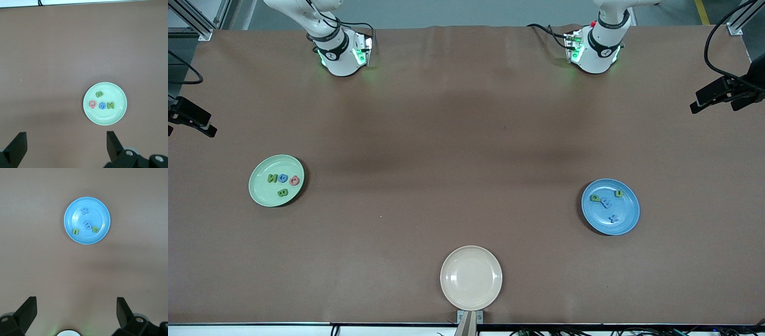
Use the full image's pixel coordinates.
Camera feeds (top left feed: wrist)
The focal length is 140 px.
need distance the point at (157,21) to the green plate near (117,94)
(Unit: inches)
Just about 15.2 in.
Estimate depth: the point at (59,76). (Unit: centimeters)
Around 63.1 cm.
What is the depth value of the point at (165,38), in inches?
Close to 25.4 in.
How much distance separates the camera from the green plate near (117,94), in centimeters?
Approximately 63.6 cm.
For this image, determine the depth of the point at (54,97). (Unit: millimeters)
About 633 mm.
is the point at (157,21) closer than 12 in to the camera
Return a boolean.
False
